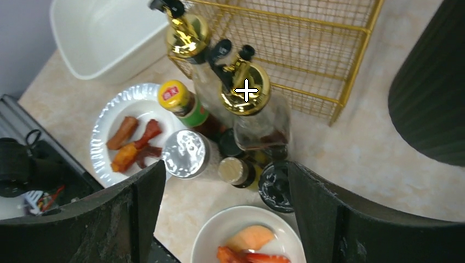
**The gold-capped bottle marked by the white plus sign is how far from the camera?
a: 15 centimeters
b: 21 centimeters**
a: 15 centimeters

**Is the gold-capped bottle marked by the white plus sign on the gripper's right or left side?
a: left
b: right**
b: right

